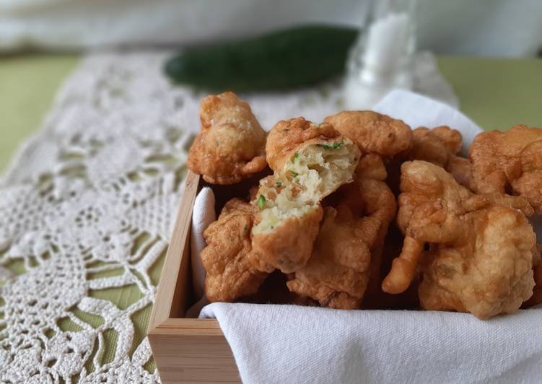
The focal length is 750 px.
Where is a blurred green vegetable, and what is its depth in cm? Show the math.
Location: (265, 60)
Endpoints: (166, 73), (349, 47)
Span in pixels = sqrt((349 - 166)^2 + (73 - 47)^2) = 185 px
Actual span ≈ 15.5 cm
Distance from the camera = focal length * actual span / span in pixels = 750 * 15.5 / 185 = 62.8 cm
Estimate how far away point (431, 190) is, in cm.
35.6
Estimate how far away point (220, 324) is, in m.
0.344
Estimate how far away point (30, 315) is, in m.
0.422
